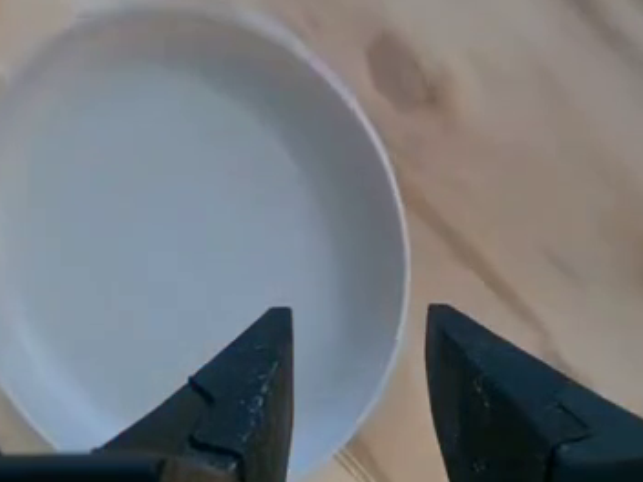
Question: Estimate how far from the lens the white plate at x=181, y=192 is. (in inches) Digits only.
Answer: 9.2

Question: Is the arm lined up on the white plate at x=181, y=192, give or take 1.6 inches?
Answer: no

